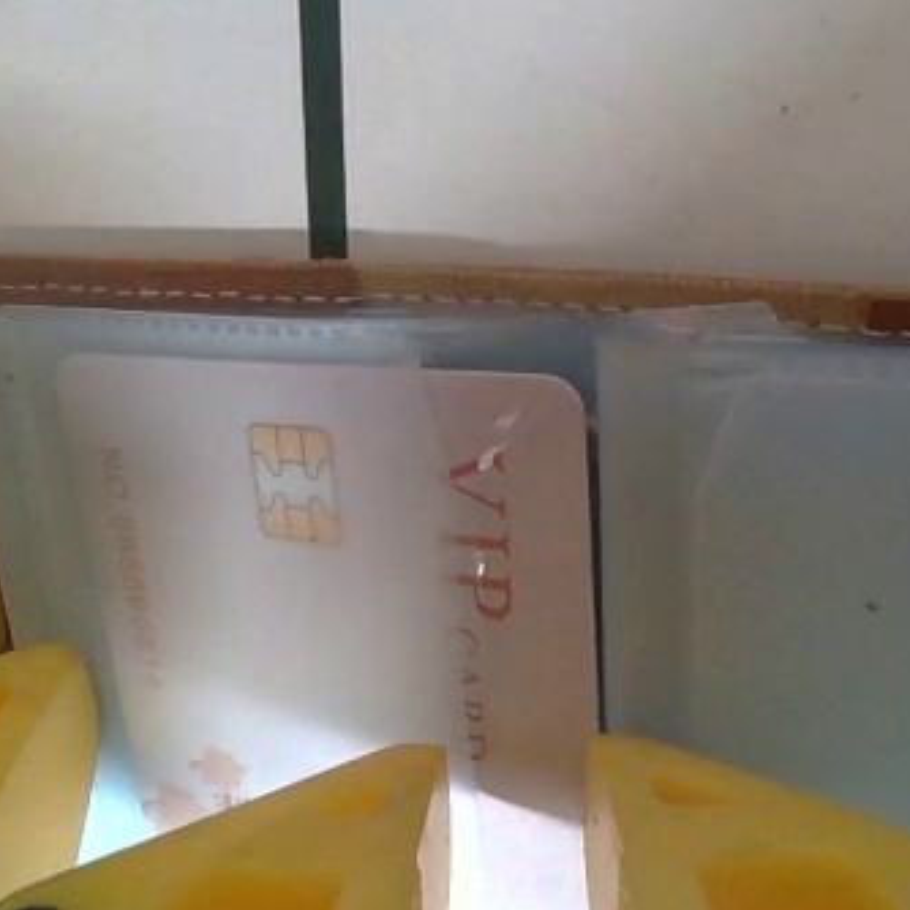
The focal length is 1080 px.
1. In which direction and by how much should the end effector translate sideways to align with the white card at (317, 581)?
Left by 1.8cm
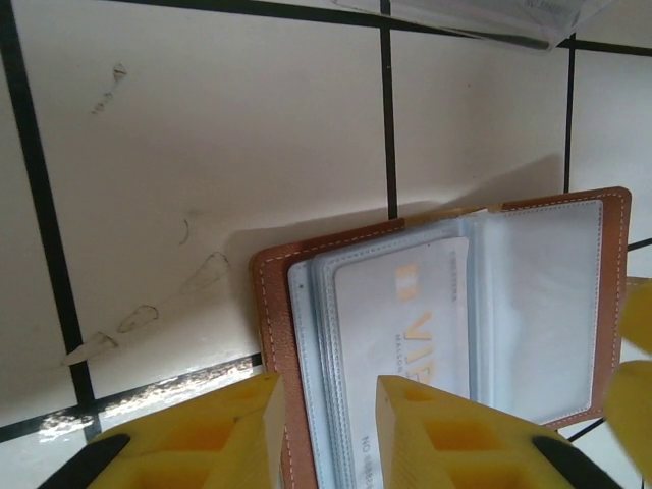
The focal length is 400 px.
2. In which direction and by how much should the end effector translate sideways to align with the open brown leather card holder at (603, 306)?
Right by 11.9cm
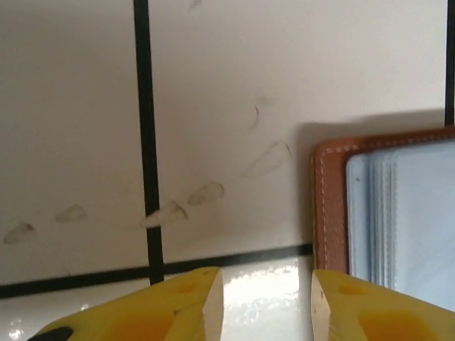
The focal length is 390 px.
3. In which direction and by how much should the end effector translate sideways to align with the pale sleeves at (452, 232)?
Right by 5.8cm
